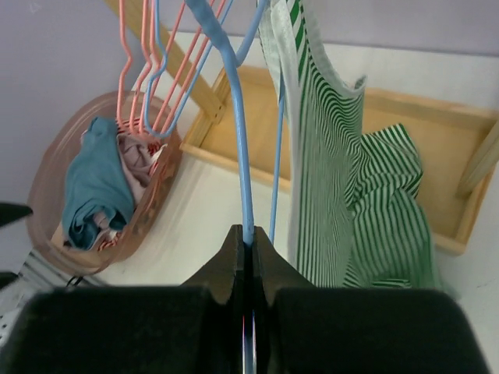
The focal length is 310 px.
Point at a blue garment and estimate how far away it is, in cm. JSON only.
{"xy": [97, 187], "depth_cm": 65.3}
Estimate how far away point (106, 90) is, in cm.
88.1
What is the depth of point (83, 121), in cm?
77.5
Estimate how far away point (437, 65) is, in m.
0.594
